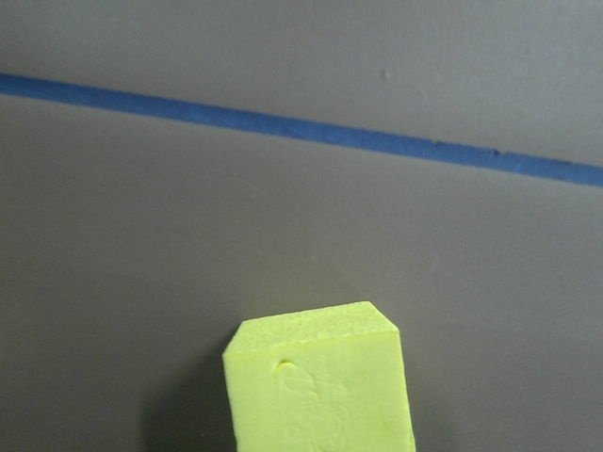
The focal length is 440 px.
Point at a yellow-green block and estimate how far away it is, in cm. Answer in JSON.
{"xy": [315, 377], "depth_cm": 14.5}
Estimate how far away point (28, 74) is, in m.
0.20
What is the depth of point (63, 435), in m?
0.20
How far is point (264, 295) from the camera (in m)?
0.20
